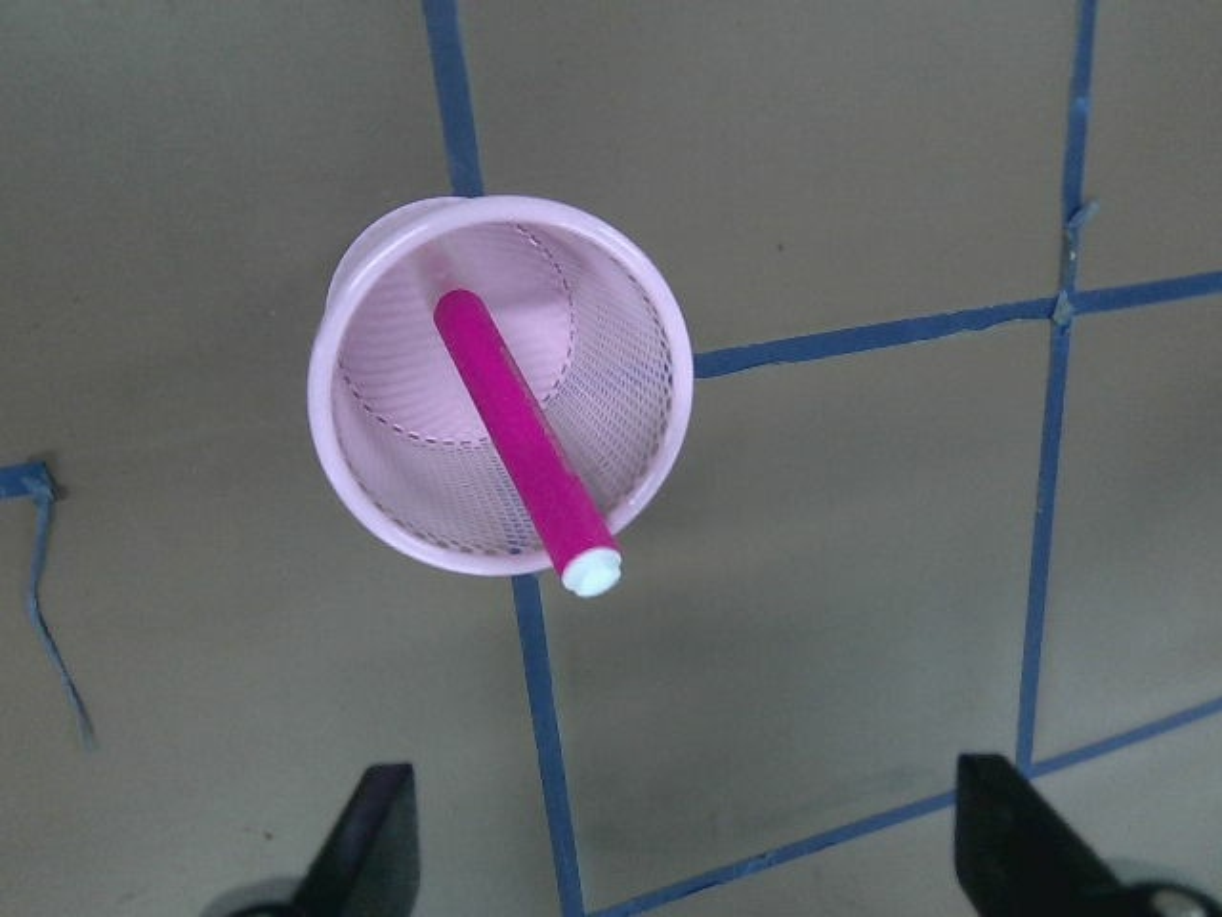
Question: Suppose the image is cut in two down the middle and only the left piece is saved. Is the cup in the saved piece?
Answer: Yes

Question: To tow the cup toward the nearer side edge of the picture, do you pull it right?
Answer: No

